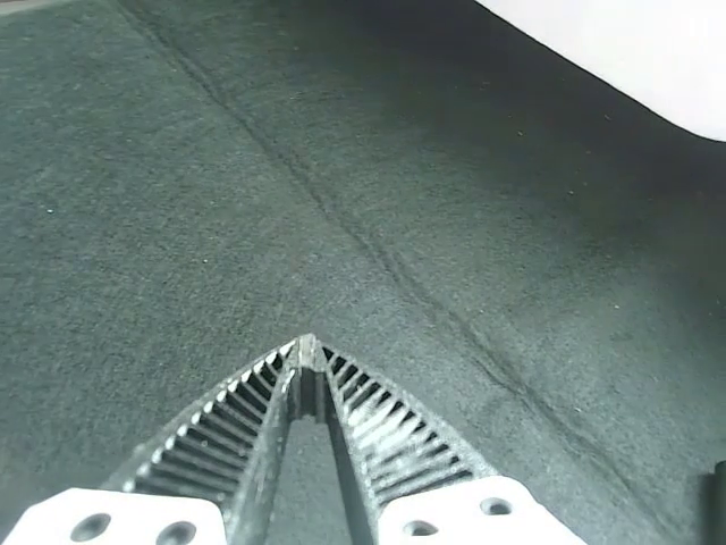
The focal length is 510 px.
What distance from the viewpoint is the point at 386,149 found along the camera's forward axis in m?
0.290

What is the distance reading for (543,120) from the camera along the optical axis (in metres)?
0.342

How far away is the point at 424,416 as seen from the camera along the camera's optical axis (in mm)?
99

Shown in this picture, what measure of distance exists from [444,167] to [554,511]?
18.1cm

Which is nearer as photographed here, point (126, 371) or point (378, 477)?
point (378, 477)

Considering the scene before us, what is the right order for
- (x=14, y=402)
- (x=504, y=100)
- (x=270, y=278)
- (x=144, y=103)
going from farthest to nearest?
(x=504, y=100)
(x=144, y=103)
(x=270, y=278)
(x=14, y=402)

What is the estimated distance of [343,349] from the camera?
0.209m

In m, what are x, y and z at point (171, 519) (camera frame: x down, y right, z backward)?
(0.034, -0.026, -0.070)

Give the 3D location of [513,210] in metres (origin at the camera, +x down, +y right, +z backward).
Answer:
(-0.034, 0.082, -0.279)

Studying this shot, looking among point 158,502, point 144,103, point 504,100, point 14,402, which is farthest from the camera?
point 504,100

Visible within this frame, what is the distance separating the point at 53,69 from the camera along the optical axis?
0.914 feet

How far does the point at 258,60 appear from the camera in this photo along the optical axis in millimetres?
320

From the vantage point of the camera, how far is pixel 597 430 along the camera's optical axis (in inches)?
8.24

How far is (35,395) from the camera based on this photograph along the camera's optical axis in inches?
6.97

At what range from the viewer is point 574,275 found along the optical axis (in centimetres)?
25.9

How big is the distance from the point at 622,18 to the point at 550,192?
0.227m

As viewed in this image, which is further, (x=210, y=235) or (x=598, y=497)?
(x=210, y=235)

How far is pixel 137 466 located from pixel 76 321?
0.135 m

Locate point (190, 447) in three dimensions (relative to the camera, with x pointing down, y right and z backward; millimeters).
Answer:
(30, -29, -87)

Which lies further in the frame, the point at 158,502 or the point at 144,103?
the point at 144,103

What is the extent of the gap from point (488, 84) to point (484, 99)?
0.069 ft

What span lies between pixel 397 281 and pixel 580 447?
0.101m

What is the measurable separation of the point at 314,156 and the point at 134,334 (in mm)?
132
